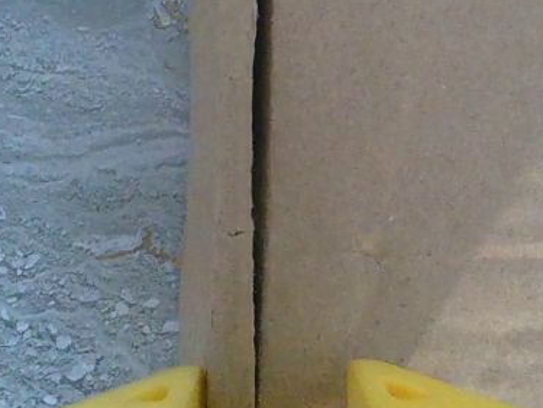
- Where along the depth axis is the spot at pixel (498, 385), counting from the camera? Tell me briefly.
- The camera is 14.4 cm from the spot at pixel (498, 385).
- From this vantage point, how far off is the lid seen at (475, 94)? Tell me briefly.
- Roughly 13.8 cm from the viewpoint.
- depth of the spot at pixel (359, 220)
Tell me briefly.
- 13.1 cm or so.
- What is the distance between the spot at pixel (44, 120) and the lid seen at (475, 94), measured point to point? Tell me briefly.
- Around 10.2 cm.
